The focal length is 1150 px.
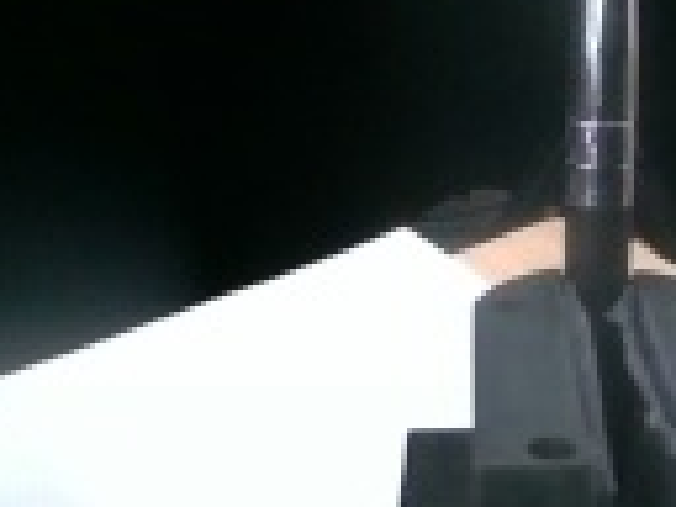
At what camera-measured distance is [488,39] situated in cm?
95.7

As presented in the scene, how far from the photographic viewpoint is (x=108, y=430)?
45.6cm

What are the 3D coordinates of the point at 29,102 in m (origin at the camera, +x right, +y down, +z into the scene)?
(-0.200, -0.099, 0.799)

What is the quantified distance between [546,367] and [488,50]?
0.90 meters

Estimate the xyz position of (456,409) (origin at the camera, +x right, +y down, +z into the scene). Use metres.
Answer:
(0.046, 0.059, 0.431)

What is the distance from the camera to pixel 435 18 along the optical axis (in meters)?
0.93

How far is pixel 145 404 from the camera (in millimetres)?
467

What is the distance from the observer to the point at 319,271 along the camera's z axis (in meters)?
0.54

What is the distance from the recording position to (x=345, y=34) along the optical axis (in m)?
0.89

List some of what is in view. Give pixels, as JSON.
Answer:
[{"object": "makeup brush", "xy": [599, 39]}]

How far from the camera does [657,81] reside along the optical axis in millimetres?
1138

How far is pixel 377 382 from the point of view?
1.499 feet
